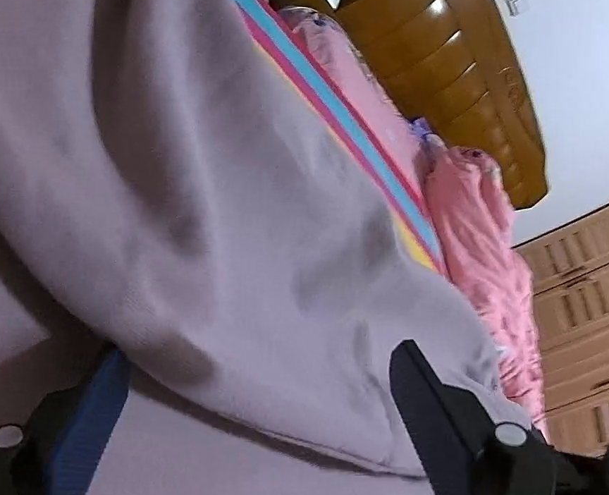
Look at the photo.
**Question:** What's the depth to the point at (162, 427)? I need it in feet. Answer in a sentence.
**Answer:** The camera's distance to the point at (162, 427) comes out to 0.4 ft.

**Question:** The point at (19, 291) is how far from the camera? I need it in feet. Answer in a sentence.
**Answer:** Relative to the camera, the point at (19, 291) sits at a depth of 0.3 ft.

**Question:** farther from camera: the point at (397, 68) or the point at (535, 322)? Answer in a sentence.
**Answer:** In this photo, of the point at (397, 68) and the point at (535, 322), the more distant one is the point at (535, 322).

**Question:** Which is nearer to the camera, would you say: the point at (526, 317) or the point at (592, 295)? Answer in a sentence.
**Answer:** Between the point at (526, 317) and the point at (592, 295), the one closer to the camera is the point at (526, 317).

